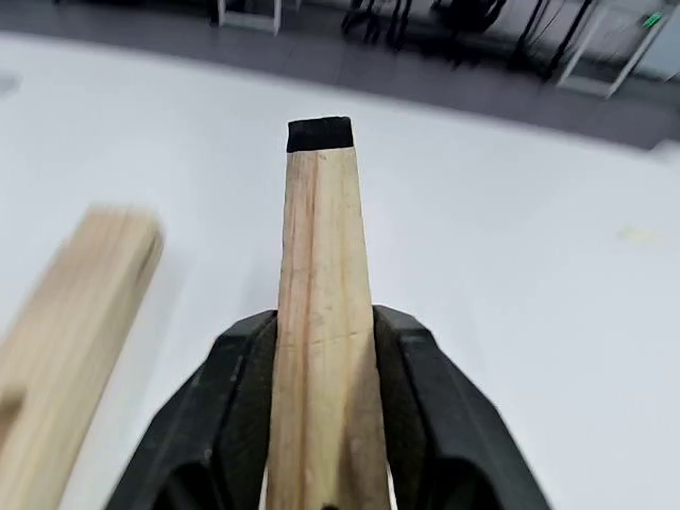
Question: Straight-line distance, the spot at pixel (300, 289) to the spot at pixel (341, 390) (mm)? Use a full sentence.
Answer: The spot at pixel (341, 390) lies at a distance from the spot at pixel (300, 289) of about 32 millimetres.

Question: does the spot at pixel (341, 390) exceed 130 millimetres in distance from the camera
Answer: no

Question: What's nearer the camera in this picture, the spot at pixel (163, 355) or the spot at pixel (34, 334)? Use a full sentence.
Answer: Of the two, the spot at pixel (163, 355) and the spot at pixel (34, 334), the one nearest the camera is the spot at pixel (34, 334).

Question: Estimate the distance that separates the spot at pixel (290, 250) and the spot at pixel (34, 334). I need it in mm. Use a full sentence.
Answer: The distance from the spot at pixel (290, 250) to the spot at pixel (34, 334) is 106 millimetres.

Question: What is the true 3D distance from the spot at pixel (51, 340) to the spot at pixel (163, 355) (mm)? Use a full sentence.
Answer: Going straight from the spot at pixel (51, 340) to the spot at pixel (163, 355) covers 40 millimetres.

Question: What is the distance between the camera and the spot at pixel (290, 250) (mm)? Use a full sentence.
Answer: The estimated depth of the spot at pixel (290, 250) from the camera is 107 millimetres.

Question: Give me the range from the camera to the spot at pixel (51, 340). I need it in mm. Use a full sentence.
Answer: The estimated depth of the spot at pixel (51, 340) from the camera is 122 millimetres.

